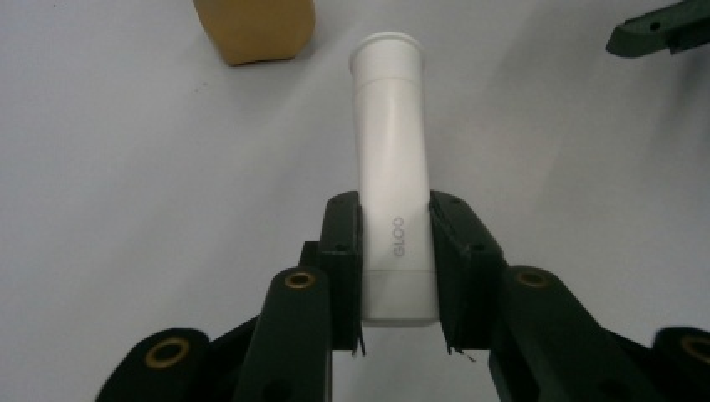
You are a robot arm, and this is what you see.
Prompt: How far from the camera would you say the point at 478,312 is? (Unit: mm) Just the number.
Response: 72

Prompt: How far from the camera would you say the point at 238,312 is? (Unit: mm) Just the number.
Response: 166

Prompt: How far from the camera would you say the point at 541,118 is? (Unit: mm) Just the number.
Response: 208

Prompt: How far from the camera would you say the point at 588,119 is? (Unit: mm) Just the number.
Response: 207

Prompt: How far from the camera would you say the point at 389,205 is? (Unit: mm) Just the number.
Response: 84

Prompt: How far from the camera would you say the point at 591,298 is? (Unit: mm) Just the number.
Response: 167

